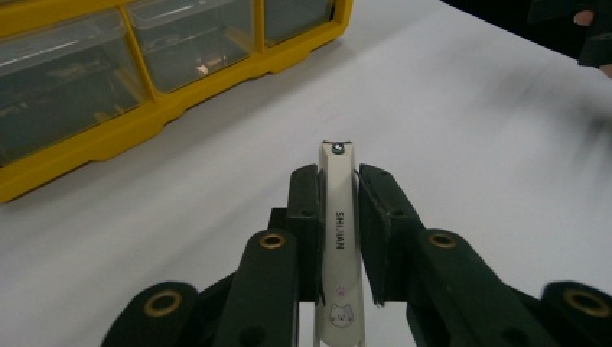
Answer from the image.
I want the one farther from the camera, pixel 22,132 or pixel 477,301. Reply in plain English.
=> Looks like pixel 22,132.
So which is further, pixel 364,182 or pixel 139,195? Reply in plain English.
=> Pixel 139,195 is farther.
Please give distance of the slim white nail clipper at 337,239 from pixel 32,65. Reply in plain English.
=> They're about 211 millimetres apart.
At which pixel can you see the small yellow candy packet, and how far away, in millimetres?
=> I'd need a view that shows the small yellow candy packet, and this one doesn't.
